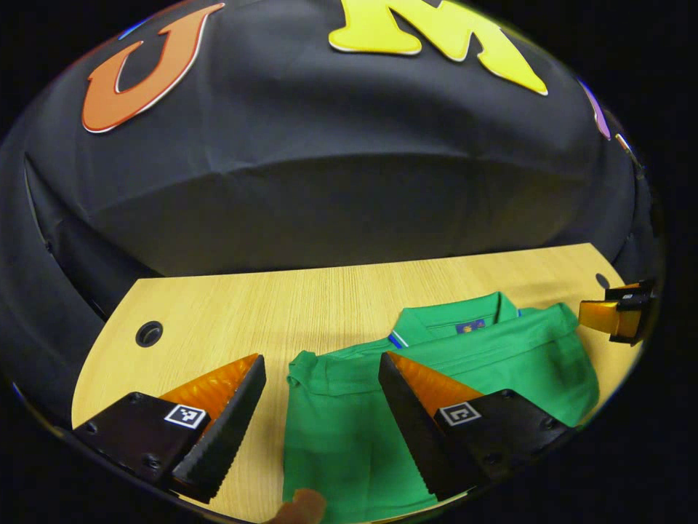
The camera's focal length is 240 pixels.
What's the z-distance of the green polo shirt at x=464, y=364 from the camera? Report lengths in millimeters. 205 mm.
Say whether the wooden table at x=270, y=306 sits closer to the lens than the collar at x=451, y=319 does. No.
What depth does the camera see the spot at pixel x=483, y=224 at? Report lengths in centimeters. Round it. 33 cm.
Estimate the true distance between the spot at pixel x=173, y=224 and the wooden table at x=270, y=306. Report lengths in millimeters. 207 mm.
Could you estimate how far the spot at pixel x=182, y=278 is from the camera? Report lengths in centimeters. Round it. 35 cm.
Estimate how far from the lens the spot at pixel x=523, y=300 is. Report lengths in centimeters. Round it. 27 cm.
